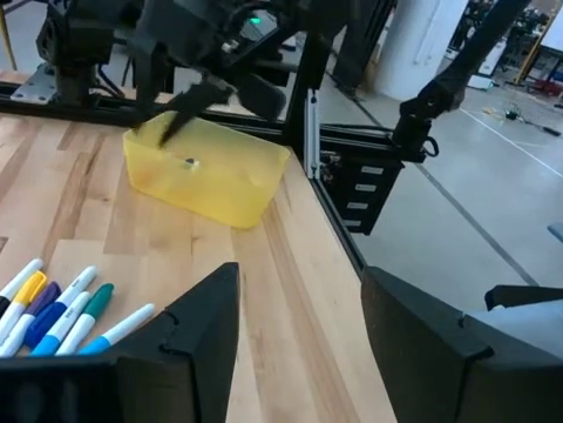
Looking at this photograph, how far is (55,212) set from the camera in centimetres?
40.5

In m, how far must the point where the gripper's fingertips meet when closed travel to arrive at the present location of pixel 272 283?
0.29

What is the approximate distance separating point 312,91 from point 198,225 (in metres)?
0.33

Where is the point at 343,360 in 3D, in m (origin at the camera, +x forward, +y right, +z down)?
(0.337, 0.055, 0.132)

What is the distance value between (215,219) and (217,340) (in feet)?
1.28

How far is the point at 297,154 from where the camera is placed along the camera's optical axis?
2.194 ft

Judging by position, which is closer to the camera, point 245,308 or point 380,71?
point 245,308

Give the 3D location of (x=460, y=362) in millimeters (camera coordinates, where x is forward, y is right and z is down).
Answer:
(62, 29, 24)

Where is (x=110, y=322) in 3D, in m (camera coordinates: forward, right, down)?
(0.311, -0.143, 0.093)

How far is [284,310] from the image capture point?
1.212 ft

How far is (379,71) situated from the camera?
400.1 centimetres

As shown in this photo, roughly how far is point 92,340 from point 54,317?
34mm

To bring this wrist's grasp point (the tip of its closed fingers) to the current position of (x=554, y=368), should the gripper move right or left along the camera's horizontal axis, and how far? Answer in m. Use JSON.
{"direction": "right", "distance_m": 0.025}

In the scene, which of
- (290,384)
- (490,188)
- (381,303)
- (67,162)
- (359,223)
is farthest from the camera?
(490,188)

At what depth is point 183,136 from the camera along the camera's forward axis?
1.789ft

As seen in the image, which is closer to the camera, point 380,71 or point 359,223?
point 359,223

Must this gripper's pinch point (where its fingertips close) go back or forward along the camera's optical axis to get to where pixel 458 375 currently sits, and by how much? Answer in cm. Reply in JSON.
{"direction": "back", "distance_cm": 4.7}

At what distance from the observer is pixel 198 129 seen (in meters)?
0.54

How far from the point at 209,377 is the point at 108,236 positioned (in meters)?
0.36

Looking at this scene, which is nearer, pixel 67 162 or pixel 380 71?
pixel 67 162

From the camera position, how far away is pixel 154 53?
32.3 centimetres

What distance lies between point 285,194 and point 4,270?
34.6 cm

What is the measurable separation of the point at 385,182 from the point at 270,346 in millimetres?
536

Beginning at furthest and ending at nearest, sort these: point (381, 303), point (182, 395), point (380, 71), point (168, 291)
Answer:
1. point (380, 71)
2. point (168, 291)
3. point (381, 303)
4. point (182, 395)

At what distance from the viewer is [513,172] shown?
368.5 cm

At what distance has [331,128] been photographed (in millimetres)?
768

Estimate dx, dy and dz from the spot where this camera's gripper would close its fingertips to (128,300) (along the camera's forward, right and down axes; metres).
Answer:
(0.224, -0.144, 0.059)
